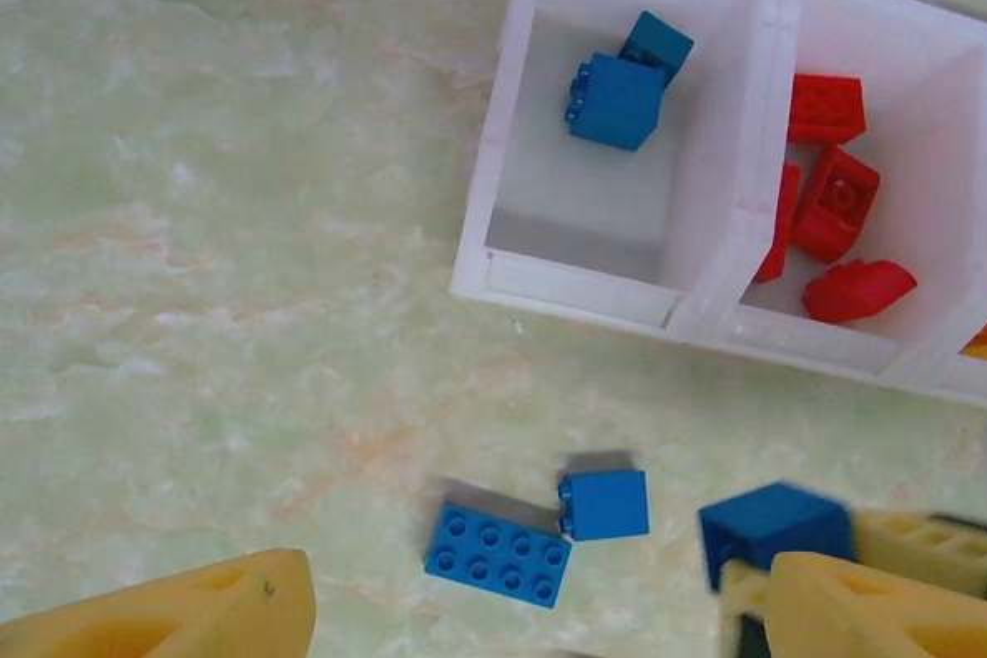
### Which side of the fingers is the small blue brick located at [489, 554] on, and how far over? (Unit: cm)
2.4 centimeters left, more or less.

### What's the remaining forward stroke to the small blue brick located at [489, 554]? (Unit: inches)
Approximately 5.8 inches.

